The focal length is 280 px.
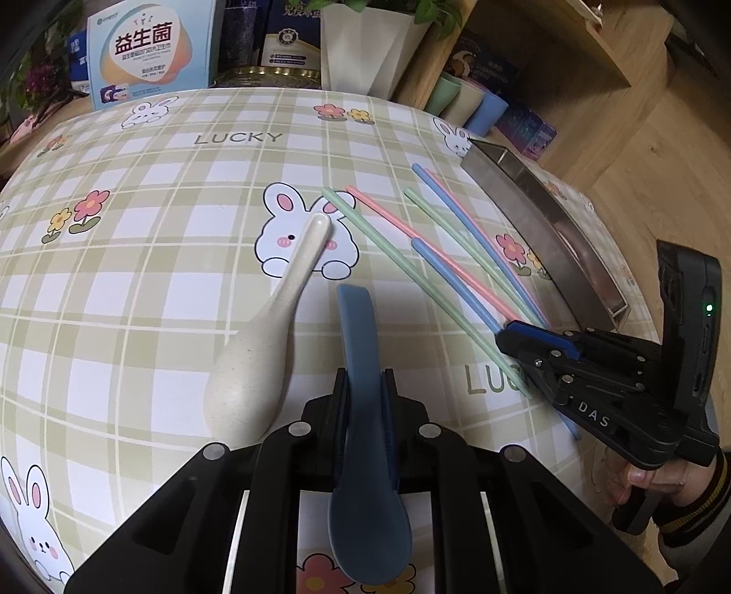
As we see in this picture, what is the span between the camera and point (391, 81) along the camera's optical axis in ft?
1.141

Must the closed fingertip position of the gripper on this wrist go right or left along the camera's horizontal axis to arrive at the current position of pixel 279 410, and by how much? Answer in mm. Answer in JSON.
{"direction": "left", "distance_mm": 42}

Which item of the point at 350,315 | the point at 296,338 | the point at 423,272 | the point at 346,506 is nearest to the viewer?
the point at 346,506

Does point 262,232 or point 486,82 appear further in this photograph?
point 486,82

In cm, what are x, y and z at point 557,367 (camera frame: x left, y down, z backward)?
(-11.5, 3.7, -13.5)

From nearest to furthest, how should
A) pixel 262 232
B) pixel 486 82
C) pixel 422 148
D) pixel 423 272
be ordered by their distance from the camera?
1. pixel 262 232
2. pixel 423 272
3. pixel 422 148
4. pixel 486 82

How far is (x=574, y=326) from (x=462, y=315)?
16.4cm

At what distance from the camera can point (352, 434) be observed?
102mm

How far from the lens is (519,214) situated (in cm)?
27.3

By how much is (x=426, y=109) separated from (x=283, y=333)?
18.56 inches

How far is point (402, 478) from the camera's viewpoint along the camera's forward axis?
0.209 ft

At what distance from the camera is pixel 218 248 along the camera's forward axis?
16.5cm

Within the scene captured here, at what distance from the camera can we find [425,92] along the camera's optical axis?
34.2cm

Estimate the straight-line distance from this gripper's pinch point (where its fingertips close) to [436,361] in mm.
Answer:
61

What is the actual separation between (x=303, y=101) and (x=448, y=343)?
0.360 m

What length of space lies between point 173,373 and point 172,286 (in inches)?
2.16

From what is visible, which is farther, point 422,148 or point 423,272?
point 422,148

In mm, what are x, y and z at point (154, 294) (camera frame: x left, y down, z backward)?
(127, -6, -136)

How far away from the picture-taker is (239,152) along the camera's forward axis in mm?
218

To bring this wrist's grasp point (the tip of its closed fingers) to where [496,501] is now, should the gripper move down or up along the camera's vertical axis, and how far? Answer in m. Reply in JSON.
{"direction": "down", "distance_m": 0.020}

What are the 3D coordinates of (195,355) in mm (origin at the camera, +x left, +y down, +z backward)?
(90, 27, -130)

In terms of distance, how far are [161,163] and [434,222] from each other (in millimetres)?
265

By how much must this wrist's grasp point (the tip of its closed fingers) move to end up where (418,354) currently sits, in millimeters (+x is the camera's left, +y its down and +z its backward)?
(-34, -4, -39)

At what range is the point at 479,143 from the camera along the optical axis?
30.3cm

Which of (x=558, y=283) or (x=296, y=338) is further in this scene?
(x=558, y=283)

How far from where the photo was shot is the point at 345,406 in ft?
0.325

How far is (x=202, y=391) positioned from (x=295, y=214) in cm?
13.7
